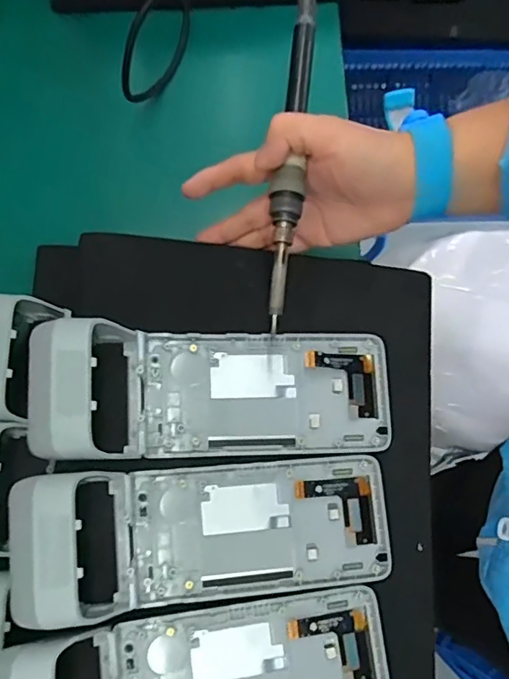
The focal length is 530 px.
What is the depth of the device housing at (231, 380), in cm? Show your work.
Opposite edges: (27, 389), (388, 389)
Actual span ≈ 23.1 cm
Span in the image = 388 - 27 = 361 px
Depth = focal length · actual span / span in the image = 530 · 23.1 / 361 = 33.9 cm
